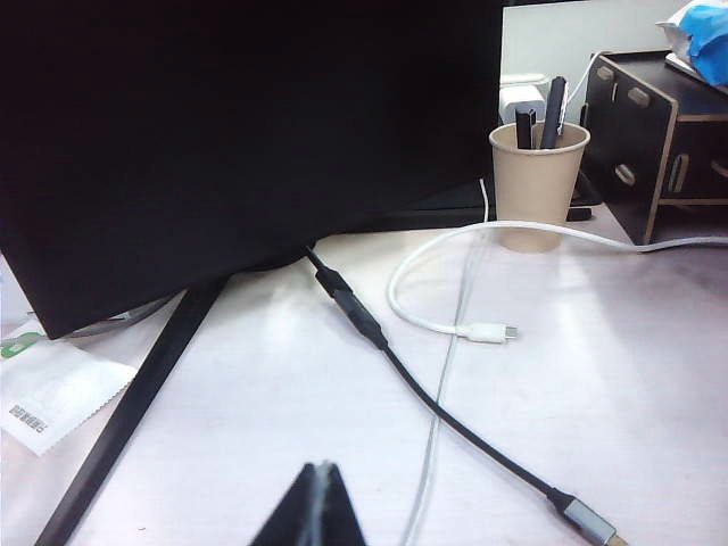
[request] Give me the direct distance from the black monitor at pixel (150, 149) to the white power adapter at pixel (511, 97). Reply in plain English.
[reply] Roughly 37.8 cm.
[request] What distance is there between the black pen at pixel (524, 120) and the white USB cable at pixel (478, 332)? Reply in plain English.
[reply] Roughly 15.6 cm in a straight line.
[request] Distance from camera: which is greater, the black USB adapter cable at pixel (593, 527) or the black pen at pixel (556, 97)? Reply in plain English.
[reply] The black pen is deeper.
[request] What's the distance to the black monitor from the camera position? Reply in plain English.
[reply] About 29.5 cm.
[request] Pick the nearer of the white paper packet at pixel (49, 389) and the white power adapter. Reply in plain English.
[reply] That's the white paper packet.
